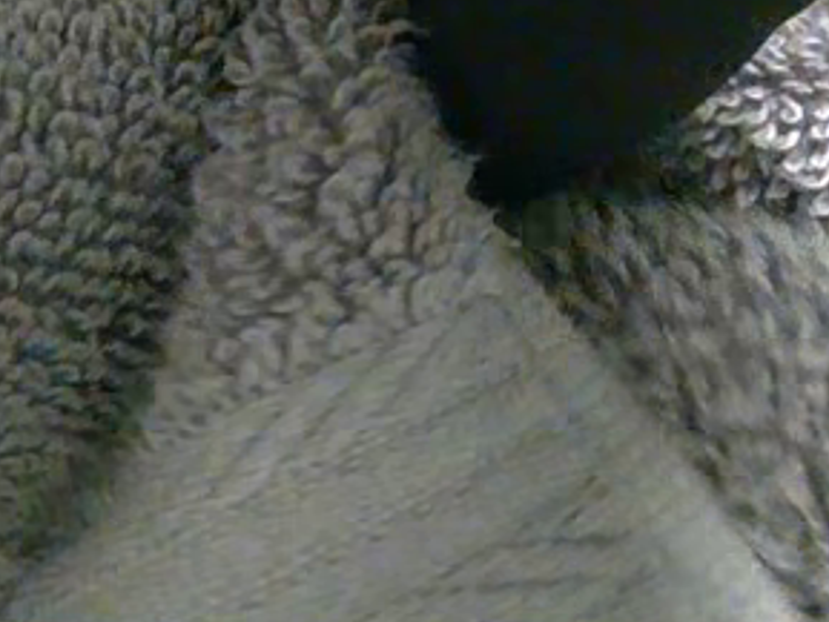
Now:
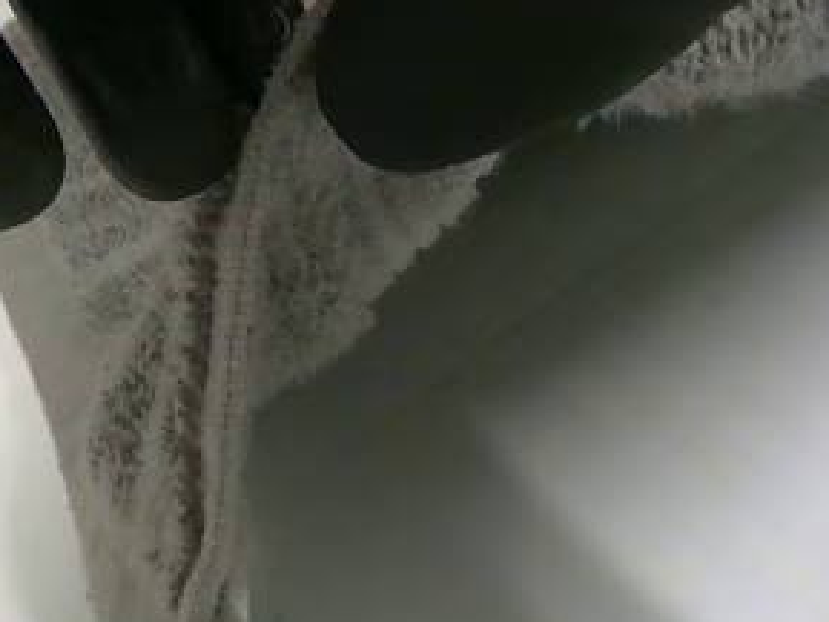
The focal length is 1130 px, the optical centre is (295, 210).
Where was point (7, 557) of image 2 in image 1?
out of view
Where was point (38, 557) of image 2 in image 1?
out of view
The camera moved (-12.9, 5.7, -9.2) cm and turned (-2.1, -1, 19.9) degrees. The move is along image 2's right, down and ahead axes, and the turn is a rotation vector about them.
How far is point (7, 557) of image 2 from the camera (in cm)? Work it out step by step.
Match in image 1: out of view, so can't triangulate
Depth by eye ≈ 24.1 cm
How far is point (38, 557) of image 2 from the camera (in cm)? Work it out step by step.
Match in image 1: out of view, so can't triangulate
Depth by eye ≈ 23.7 cm
